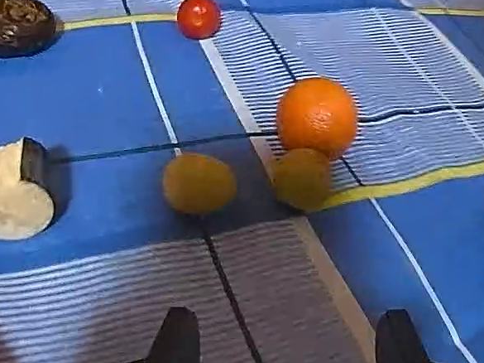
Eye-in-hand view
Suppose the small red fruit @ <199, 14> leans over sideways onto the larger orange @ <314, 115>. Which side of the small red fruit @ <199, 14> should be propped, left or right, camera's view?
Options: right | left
right
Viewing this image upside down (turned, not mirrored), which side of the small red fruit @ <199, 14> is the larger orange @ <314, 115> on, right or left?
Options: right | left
left
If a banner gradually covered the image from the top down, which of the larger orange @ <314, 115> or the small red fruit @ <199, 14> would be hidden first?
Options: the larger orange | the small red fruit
the small red fruit
